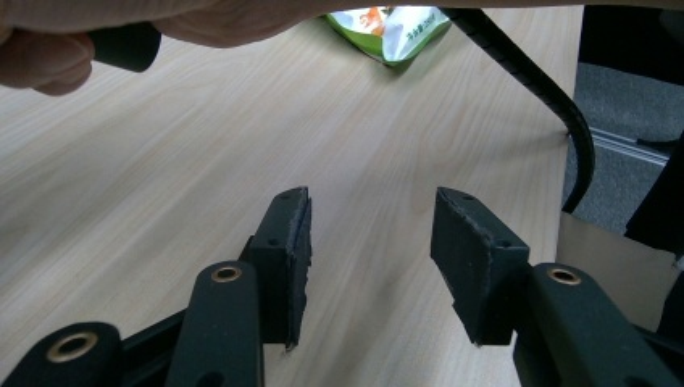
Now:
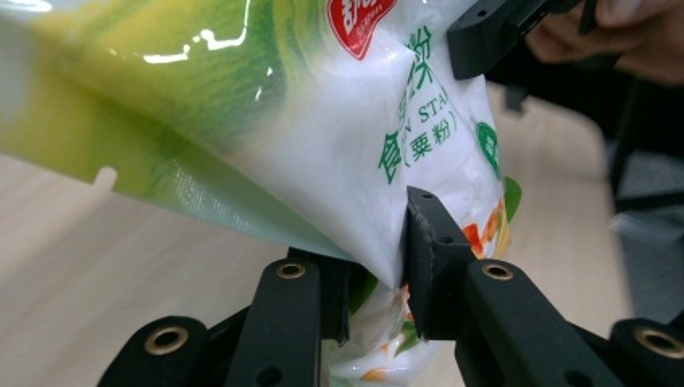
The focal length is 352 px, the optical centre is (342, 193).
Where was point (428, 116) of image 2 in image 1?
out of view
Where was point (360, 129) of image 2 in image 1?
out of view
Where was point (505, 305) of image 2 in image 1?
on the gripper
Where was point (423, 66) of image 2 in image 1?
out of view
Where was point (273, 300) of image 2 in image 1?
on the gripper
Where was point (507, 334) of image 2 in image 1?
on the gripper
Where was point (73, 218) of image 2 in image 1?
hidden
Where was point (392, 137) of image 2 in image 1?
out of view
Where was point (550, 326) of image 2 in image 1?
on the gripper
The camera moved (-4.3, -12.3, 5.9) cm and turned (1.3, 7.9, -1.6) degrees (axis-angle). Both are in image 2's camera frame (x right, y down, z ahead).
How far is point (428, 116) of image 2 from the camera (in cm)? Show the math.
Same point in image 1: out of view, so can't triangulate
Depth by eye ~ 9.6 cm
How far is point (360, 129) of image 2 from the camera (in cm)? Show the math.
Same point in image 1: out of view, so can't triangulate
Depth by eye ~ 7.3 cm
